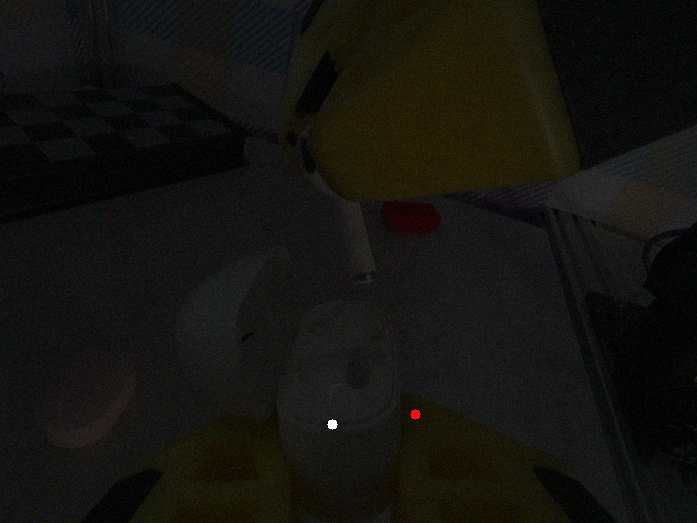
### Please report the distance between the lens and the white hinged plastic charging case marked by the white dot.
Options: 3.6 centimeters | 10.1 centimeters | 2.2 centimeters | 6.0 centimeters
6.0 centimeters

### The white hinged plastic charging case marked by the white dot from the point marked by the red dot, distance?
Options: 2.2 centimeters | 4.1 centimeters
2.2 centimeters

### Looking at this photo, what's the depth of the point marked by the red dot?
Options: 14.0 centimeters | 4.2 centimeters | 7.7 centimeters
7.7 centimeters

